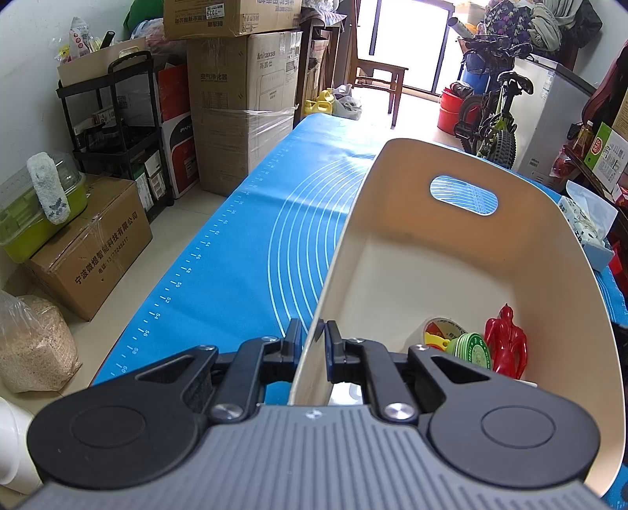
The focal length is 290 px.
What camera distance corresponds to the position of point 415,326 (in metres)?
0.261

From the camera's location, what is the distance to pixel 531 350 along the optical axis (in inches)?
8.52

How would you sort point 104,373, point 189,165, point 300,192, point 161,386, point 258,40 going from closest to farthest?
point 161,386 < point 104,373 < point 300,192 < point 258,40 < point 189,165

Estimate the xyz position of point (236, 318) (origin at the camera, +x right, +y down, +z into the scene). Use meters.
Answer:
(-0.069, 0.053, 0.251)

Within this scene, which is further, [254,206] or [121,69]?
[121,69]

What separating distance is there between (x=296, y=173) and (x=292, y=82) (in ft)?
2.779

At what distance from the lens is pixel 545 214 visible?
0.240 meters

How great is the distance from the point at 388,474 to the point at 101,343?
2.909ft

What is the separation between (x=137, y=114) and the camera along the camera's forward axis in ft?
2.680

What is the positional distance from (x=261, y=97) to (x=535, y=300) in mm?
953

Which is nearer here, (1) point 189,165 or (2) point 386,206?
(2) point 386,206

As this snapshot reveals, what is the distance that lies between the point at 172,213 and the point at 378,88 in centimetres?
152.0

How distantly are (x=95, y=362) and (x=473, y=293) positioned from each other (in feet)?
2.883

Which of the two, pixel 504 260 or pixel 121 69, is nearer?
pixel 504 260

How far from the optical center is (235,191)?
376 millimetres

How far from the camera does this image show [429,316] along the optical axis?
0.882 feet

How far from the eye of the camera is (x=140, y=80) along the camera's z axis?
713mm

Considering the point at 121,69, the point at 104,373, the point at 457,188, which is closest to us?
the point at 104,373

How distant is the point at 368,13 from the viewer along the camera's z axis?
214.6 cm

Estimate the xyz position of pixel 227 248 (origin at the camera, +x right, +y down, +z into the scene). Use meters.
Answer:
(-0.094, -0.010, 0.305)

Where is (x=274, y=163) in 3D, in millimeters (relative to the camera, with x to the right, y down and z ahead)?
(-62, -148, 436)

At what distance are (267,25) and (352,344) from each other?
3.231 feet

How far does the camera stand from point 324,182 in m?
0.412
